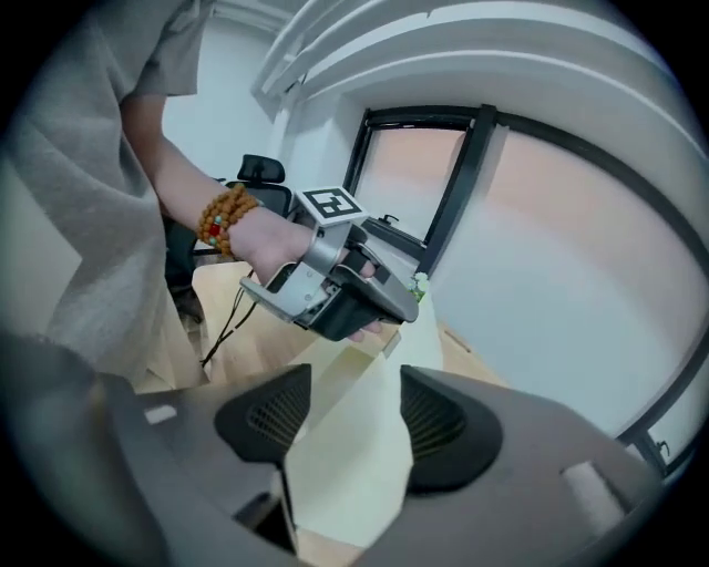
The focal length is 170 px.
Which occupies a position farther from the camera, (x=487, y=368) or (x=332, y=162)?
(x=332, y=162)

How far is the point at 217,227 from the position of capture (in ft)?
0.440

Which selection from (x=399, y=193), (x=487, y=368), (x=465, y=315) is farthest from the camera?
(x=399, y=193)

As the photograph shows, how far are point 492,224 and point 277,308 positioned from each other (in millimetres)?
974

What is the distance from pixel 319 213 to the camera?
150 millimetres

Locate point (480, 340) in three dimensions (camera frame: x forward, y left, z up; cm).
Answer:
(78.0, -69.0, -31.4)

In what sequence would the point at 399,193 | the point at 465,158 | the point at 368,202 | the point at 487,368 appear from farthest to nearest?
the point at 368,202 → the point at 399,193 → the point at 465,158 → the point at 487,368

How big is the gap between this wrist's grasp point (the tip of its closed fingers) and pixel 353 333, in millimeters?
86

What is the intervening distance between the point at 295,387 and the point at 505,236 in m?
0.981

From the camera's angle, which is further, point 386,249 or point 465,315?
point 386,249

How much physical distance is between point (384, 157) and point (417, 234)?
0.635 metres

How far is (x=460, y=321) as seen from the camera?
2.829 feet

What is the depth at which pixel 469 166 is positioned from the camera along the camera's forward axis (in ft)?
2.042

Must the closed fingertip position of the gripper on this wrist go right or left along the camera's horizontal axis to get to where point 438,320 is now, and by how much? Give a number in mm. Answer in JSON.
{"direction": "right", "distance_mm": 346}

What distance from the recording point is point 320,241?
14.1 centimetres

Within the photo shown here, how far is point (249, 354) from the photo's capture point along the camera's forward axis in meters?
0.305

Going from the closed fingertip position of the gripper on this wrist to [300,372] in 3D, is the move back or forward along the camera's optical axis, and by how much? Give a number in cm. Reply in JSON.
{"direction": "back", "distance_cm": 1.9}

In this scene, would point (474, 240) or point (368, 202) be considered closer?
point (474, 240)

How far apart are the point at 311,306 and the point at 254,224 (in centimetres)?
9.8

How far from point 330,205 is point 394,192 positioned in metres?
1.087

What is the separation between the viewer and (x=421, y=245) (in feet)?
3.002

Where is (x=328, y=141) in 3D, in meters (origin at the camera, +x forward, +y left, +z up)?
(0.981, 0.202, 1.037)

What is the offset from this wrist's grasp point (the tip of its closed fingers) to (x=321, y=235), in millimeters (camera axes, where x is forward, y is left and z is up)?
(40, 25, 98)

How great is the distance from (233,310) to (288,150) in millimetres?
1772

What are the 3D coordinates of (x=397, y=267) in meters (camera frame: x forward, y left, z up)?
(1.110, -0.277, 0.115)

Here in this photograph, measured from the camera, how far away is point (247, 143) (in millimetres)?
1155

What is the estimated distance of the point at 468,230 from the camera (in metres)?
0.770
